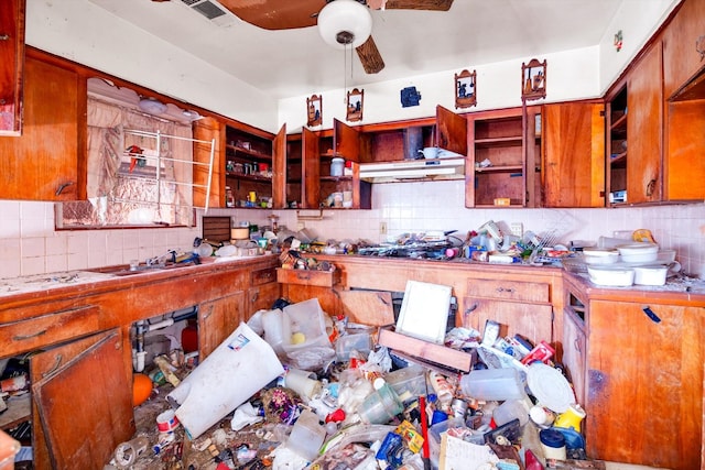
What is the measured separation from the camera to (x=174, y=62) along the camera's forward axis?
2.58 metres

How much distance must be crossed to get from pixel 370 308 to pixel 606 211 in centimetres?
212

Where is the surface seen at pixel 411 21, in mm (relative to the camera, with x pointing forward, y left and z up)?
(2217, -394, 1429)

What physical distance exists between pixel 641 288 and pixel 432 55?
7.19ft

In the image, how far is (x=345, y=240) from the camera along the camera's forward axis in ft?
11.9

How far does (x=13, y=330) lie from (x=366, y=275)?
214 centimetres

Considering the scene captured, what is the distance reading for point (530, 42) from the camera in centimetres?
252

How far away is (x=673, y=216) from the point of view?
200cm

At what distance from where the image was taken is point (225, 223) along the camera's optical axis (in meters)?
3.23

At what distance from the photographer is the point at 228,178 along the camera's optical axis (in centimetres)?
321

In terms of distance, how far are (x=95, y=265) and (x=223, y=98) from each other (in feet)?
5.75

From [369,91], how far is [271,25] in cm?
166

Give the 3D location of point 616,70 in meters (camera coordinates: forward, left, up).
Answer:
(2.21, -1.76, 1.09)

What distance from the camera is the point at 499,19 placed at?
2.23m

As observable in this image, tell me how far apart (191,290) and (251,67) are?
6.51 feet

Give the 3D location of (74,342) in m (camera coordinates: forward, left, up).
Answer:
(1.66, 1.39, -0.54)

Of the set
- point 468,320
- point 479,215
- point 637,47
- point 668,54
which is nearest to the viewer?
point 668,54

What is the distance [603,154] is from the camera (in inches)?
99.1

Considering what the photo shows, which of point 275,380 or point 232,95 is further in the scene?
point 232,95

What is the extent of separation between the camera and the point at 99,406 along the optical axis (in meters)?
1.68

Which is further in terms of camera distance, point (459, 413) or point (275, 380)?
point (275, 380)

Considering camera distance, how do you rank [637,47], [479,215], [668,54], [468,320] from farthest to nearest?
[479,215]
[468,320]
[637,47]
[668,54]
